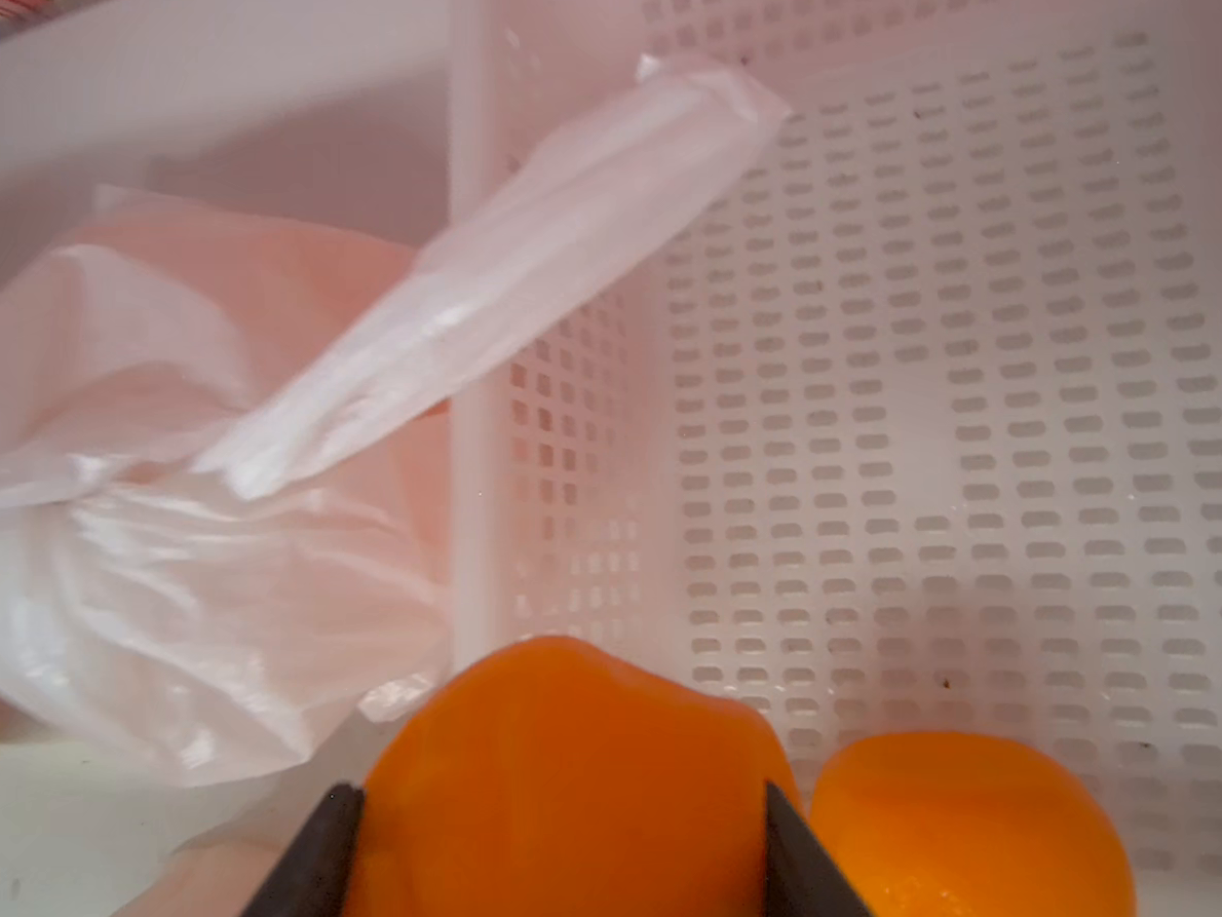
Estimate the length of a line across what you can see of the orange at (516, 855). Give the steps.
Physical size ≈ 4.8 cm
Endpoints: (361, 826), (760, 902)
Size in the image = √((760 − 361)² + (902 − 826)²) = 406 px
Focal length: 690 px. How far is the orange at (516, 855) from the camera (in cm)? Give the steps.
Depth = focal length × physical size ÷ size in the image = 690 × 4.8 ÷ 406 = 8.2 cm
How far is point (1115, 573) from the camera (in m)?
0.223
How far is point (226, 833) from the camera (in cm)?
32.2
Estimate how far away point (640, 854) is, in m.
0.078
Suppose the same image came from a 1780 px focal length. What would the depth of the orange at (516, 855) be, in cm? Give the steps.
Depth = focal length × physical size ÷ size in the image = 1780 × 4.8 ÷ 406 = 21.0 cm
